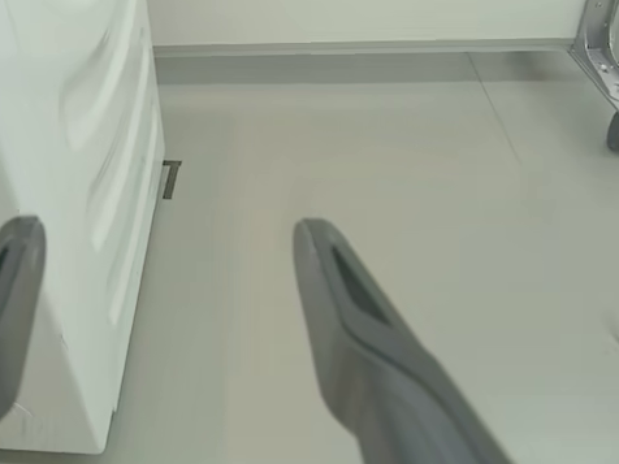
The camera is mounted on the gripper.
(1) Seen from the camera, which is farther off, point (74, 321) or point (111, 391)? Answer in a sentence.
Solution: It would be point (111, 391).
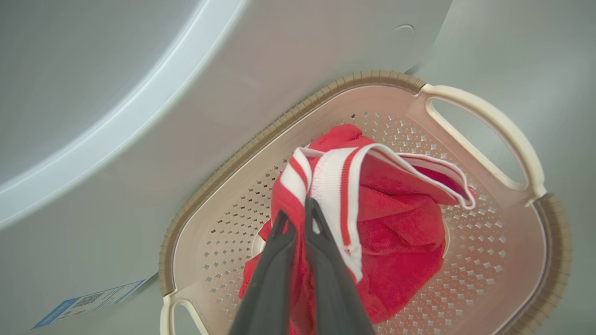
(2) Seen from the camera, which is farther off, point (90, 18) or point (177, 15)? Answer in a sentence.
Solution: It would be point (177, 15).
